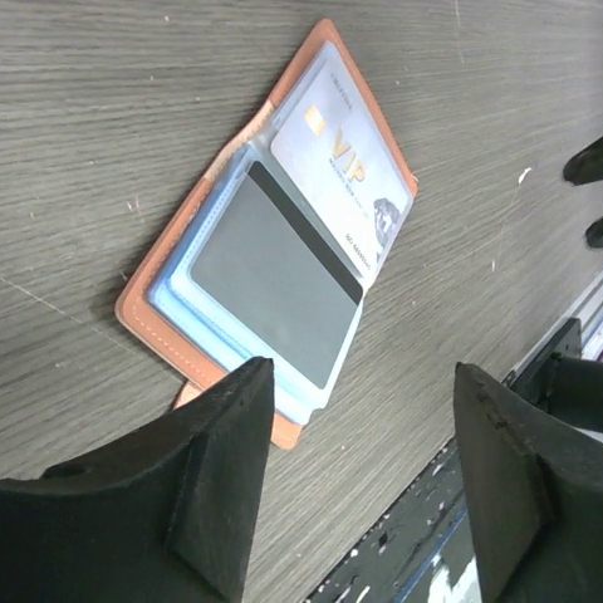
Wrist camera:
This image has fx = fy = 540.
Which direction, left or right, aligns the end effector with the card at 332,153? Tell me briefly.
The answer is left.
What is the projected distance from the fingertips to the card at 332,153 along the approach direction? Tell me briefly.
Roughly 0.115 meters.
